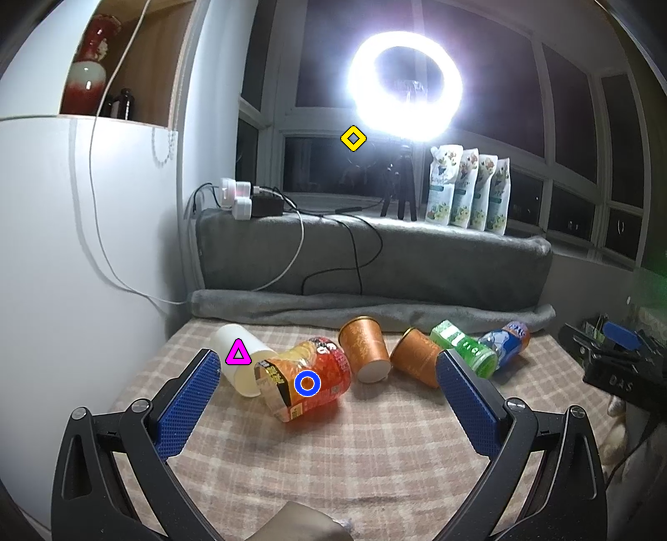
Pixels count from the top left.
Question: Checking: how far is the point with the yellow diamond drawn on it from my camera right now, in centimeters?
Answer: 109.3 centimetres.

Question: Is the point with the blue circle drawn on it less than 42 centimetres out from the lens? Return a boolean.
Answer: True

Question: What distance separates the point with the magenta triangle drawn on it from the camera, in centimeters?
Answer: 29.1 centimetres.

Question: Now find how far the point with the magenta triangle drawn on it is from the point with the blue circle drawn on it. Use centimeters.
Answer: 9.7 centimetres.

